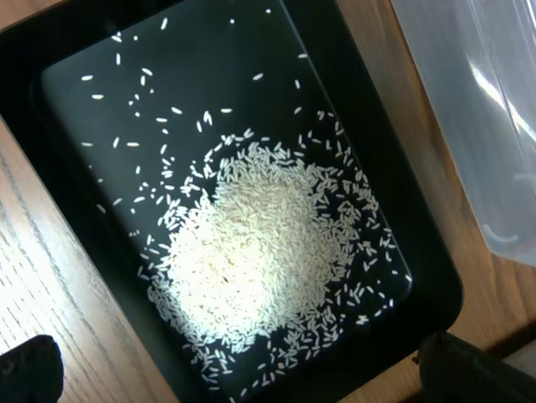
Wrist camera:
* **jaw alignment to the black tray @ (x=29, y=50):** 11.1 centimeters left / 6.0 centimeters up
